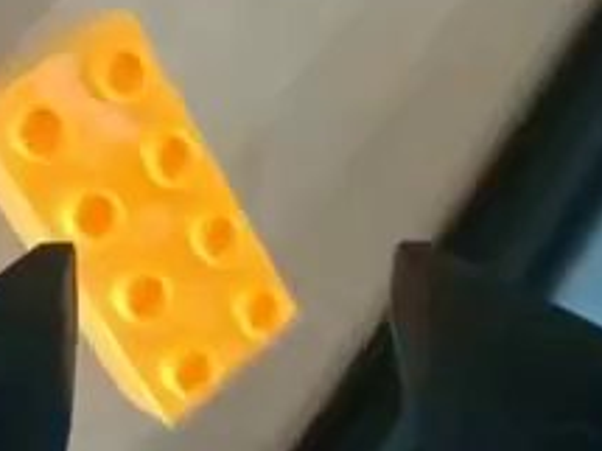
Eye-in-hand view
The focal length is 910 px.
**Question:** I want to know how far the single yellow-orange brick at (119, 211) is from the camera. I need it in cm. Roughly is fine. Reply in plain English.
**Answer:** The distance from the camera to the single yellow-orange brick at (119, 211) is 15 cm.

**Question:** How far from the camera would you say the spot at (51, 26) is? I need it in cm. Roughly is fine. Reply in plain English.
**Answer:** Along the camera's viewing axis, the spot at (51, 26) is 16 cm out.

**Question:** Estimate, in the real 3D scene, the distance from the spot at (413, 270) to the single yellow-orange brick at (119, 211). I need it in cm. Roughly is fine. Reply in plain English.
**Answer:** distance from the spot at (413, 270) to the single yellow-orange brick at (119, 211) is roughly 6 cm

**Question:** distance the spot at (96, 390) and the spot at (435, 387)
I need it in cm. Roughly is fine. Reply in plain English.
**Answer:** The vector from the spot at (96, 390) to the spot at (435, 387) has a length of 9 cm.

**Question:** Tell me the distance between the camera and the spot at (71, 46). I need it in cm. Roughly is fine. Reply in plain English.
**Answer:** From where the picture was taken, the spot at (71, 46) is about 15 cm away.

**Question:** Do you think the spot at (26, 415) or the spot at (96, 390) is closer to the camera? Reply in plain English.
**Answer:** Comparing how far the spot at (26, 415) and the spot at (96, 390) are from the camera, the nearer is the spot at (26, 415).

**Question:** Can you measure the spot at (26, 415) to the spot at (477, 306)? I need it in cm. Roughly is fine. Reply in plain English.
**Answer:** Measured point to point, the spot at (26, 415) and the spot at (477, 306) are 5 cm apart.

